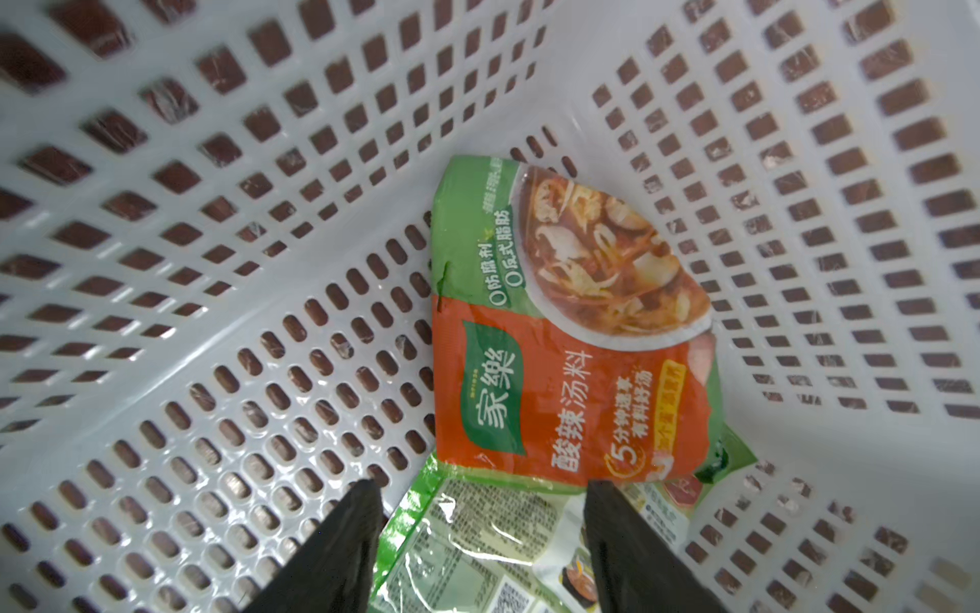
For the fingertips to be even with the basket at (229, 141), the arm must advance 2.0cm.
To center the basket on the tool axis, the gripper moves 5.7cm to the left and 8.3cm up.
